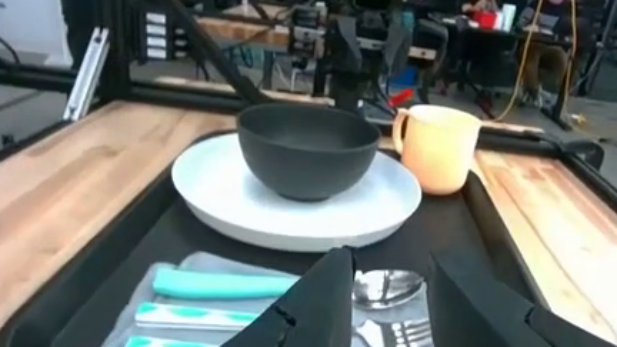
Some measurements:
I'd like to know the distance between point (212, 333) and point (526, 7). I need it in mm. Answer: They're about 4182mm apart.
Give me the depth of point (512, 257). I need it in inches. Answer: Looks like 16.3in.
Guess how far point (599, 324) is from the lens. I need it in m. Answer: Roughly 0.358m from the viewpoint.
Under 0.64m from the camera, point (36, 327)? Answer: yes
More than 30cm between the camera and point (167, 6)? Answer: yes
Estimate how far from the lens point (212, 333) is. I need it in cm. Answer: Estimated at 32.3cm.
